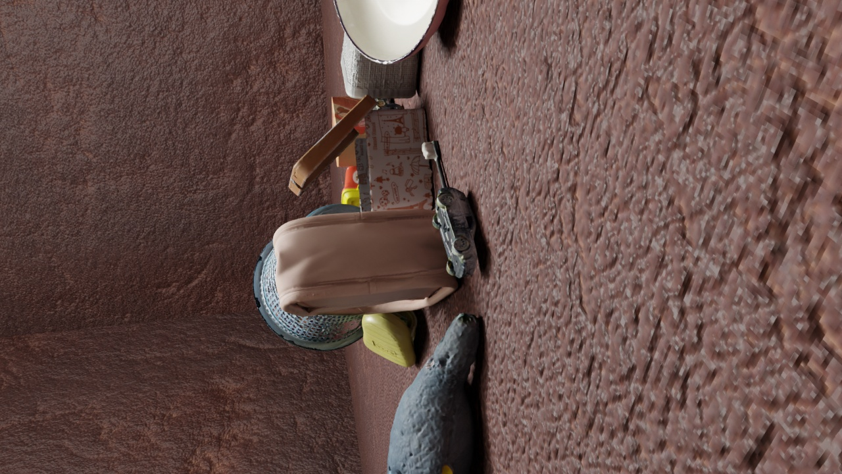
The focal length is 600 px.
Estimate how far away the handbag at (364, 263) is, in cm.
71.7
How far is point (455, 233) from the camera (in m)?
0.548
